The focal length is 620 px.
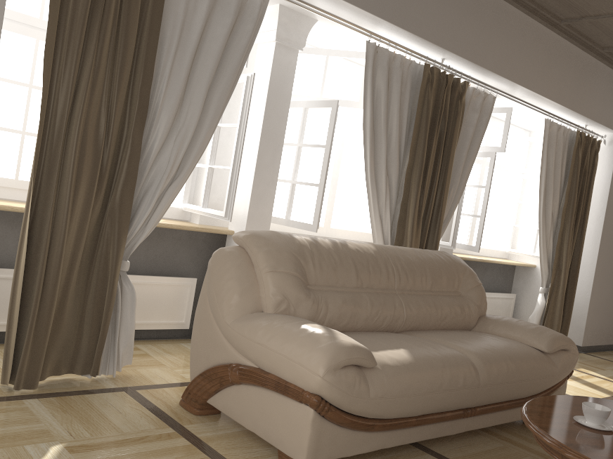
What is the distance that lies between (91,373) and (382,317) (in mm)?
1491

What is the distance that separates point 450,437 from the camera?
3191mm

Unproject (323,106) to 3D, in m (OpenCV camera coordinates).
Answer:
(0.12, -0.86, 4.32)

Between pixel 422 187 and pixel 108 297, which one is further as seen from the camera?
pixel 422 187

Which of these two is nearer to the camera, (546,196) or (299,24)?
(299,24)

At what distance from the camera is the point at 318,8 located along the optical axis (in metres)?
3.73

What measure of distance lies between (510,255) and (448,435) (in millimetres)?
4539

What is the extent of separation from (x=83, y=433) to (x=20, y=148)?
72.1 inches

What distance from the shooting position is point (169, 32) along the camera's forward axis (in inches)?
127

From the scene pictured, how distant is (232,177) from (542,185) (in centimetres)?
336

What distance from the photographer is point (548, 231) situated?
6008mm

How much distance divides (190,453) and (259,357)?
46 cm

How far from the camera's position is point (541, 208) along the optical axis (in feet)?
19.3

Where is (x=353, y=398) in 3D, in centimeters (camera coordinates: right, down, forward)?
(18, 66, 242)

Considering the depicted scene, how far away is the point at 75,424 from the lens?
262 cm

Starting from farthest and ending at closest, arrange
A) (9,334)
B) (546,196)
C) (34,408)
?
(546,196) → (9,334) → (34,408)

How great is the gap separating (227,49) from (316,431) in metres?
2.16

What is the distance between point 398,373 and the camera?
2630 mm

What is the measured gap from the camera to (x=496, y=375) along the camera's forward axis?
310cm

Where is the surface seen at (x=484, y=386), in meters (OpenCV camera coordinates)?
(0.87, 0.76, 3.03)

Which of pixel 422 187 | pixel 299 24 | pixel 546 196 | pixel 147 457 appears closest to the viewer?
pixel 147 457

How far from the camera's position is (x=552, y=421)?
238cm

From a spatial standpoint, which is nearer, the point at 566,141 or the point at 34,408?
the point at 34,408
